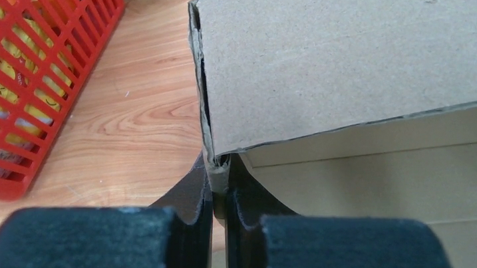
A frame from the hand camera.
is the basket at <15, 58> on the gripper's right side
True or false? False
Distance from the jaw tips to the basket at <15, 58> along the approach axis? 9.3 centimeters
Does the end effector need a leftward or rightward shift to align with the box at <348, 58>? Right
